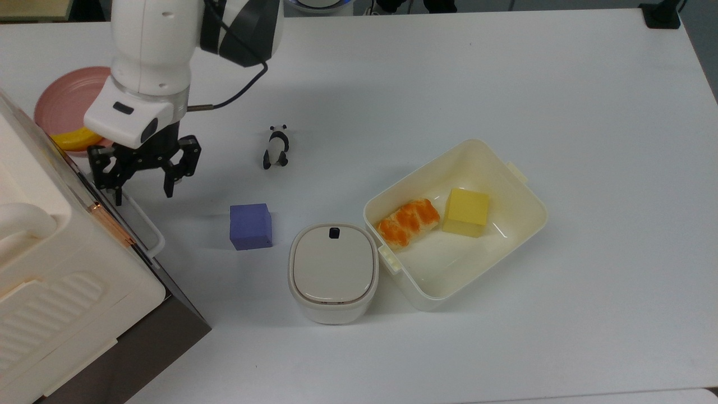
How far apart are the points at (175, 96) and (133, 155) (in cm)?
12.8
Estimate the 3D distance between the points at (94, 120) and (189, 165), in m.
0.188
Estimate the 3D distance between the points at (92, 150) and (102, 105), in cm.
11.1
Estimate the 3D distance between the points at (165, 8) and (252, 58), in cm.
13.7
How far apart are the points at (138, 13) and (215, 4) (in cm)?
10.7
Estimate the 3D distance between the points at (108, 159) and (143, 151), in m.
0.059
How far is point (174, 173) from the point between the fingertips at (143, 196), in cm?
6.8
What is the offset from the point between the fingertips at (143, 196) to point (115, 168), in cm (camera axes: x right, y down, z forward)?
-1.1, -3.7, -6.1
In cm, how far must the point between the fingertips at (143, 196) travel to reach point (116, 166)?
7.4
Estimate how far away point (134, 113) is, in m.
0.554
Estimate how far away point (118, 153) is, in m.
0.640
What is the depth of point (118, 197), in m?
0.701
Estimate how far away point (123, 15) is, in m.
0.496
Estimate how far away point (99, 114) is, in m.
0.542
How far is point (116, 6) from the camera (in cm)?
49.7
